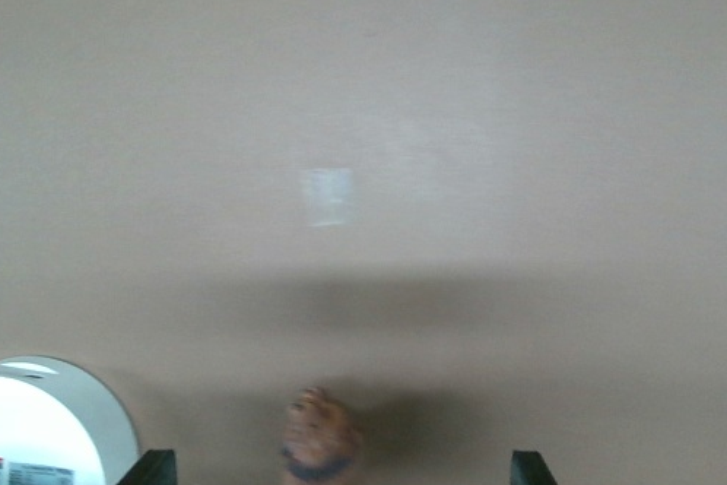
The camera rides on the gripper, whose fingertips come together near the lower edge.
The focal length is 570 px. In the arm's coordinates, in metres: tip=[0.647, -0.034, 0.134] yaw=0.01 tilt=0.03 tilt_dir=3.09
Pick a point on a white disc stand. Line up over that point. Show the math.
White disc stand: at (13, 456)
Where the gripper would land: (371, 342)
Offset right in the image ≈ -0.180 m
Offset up in the image ≈ -0.048 m
Image right, in the arm's axes = (cos(yaw), sin(yaw)) = (cos(0.01), sin(0.01)) = (1.000, 0.010)
Image up, in the arm's axes = (-sin(yaw), cos(yaw)) = (-0.010, 1.000)
Move = offset right * image right + offset up * image up = -0.180 * (1.000, 0.010) + (-0.048) * (-0.010, 1.000) = (-0.180, -0.050) m
Target = tip + move = (0.647, -0.034) + (-0.180, -0.050) = (0.467, -0.084) m
Distance to move = sqrt((-0.180)^2 + (-0.050)^2) = 0.187 m
Already lined up (within 0.02 m)? 0.187 >= 0.02, so no
